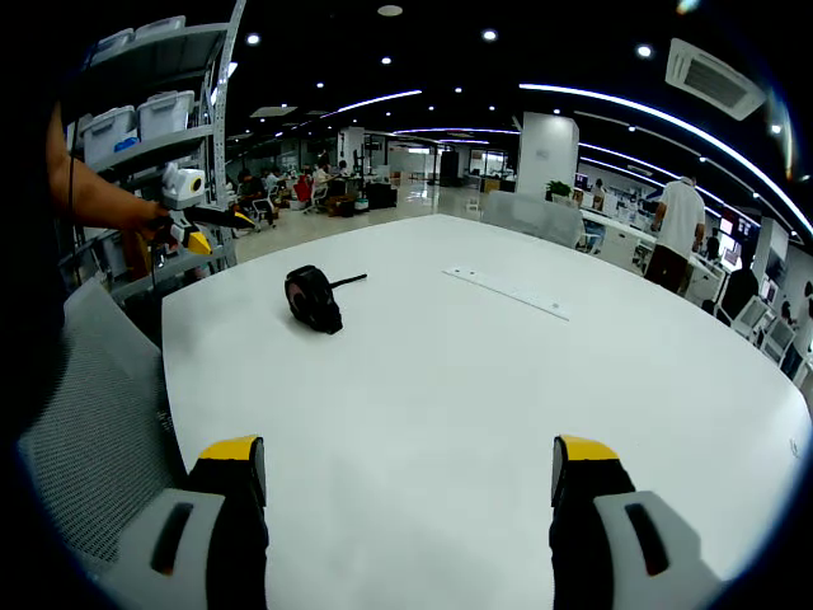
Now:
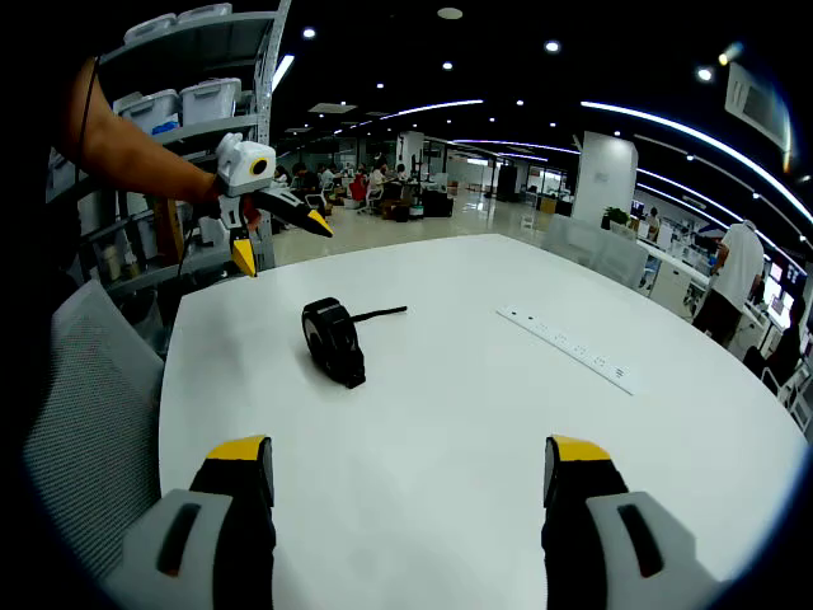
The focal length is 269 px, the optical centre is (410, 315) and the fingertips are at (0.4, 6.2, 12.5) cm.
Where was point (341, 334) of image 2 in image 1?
[320, 290]
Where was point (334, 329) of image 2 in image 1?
[315, 287]
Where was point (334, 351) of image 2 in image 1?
[316, 304]
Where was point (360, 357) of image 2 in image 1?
[336, 309]
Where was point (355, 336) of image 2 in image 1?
[331, 293]
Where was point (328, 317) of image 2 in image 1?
[309, 277]
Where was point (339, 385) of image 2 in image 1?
[322, 333]
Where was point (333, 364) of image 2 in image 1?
[315, 316]
